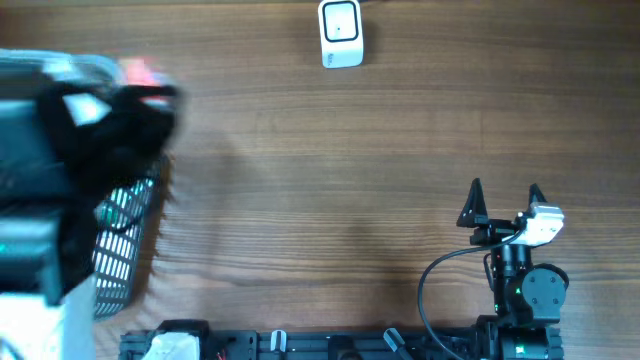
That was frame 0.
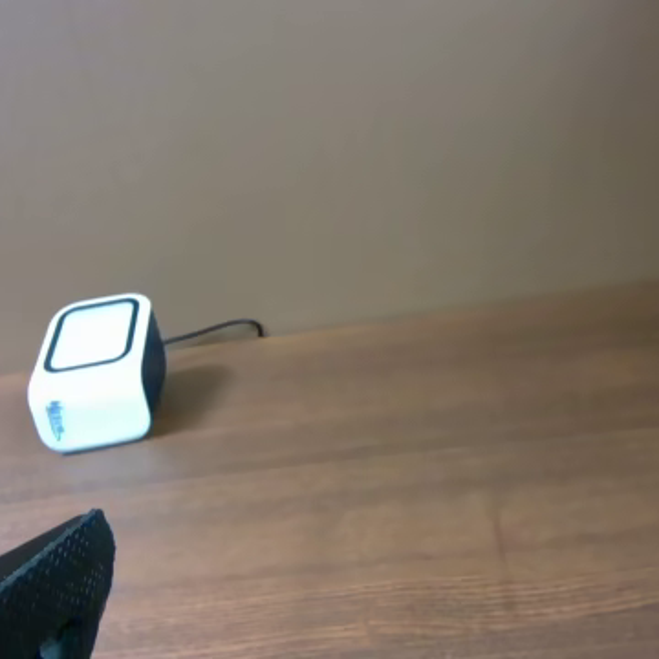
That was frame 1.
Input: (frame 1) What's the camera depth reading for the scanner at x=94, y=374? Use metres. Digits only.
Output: 0.464
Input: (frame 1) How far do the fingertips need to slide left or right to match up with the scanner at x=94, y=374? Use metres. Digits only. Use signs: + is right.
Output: -0.240
